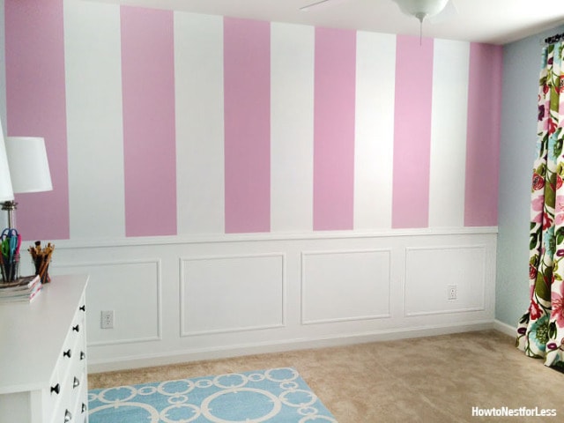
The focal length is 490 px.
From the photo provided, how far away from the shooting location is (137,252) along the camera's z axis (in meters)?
3.27

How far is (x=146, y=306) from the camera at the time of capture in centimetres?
331

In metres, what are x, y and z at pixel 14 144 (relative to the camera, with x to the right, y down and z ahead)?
(-1.08, -0.27, 1.99)

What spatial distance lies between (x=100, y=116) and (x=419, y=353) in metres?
2.73

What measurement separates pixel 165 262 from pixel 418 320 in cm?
204

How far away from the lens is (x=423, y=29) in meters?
3.57

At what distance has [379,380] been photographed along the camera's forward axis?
3.10 meters

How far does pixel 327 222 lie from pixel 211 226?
2.85 feet

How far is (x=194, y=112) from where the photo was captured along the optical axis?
10.9ft

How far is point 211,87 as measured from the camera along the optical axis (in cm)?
335

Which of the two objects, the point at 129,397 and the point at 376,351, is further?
the point at 376,351

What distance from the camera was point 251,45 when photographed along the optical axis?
11.2 feet

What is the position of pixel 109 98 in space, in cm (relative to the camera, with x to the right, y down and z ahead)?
(-110, -72, 316)

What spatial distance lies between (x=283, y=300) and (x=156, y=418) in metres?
1.28

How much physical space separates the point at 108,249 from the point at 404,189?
87.2 inches

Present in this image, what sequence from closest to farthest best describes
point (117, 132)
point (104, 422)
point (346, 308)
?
1. point (104, 422)
2. point (117, 132)
3. point (346, 308)

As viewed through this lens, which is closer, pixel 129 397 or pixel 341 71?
pixel 129 397

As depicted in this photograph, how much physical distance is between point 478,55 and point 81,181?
314 cm

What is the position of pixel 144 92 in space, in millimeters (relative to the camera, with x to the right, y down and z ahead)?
(-898, -778, 3225)

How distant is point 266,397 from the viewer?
283 cm

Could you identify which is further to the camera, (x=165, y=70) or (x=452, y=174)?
(x=452, y=174)

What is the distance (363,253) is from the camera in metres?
3.78

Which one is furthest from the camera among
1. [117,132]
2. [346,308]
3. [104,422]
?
[346,308]
